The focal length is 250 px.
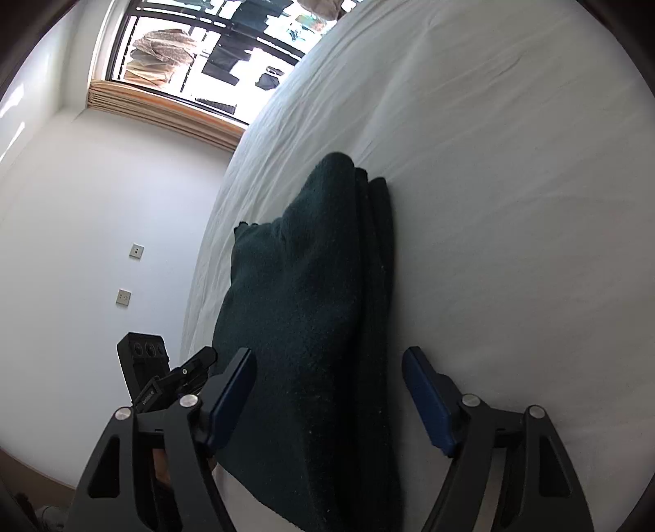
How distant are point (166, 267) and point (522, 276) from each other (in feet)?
5.239

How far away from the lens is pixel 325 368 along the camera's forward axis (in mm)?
104

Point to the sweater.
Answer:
[302, 327]

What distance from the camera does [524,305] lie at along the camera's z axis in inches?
2.71

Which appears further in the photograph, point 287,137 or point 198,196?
point 198,196

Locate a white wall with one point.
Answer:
[82,230]

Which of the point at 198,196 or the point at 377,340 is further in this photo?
the point at 198,196

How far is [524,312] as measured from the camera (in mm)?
68

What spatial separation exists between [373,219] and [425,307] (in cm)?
5.6

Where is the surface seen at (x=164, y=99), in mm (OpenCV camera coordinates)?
(-1402, -1573, 1373)

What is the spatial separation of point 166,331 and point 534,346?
4.854 feet

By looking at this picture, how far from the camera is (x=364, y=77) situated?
223mm

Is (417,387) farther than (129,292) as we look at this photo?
No

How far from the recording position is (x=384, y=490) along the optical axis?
3.17 inches

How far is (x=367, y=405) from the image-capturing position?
0.323ft

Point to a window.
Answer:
(212, 49)

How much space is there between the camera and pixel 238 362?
0.095 meters

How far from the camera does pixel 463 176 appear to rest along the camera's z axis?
10.2 cm

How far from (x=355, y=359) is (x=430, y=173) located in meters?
0.104

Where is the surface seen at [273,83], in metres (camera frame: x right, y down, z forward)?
(-0.675, -2.474, 2.356)
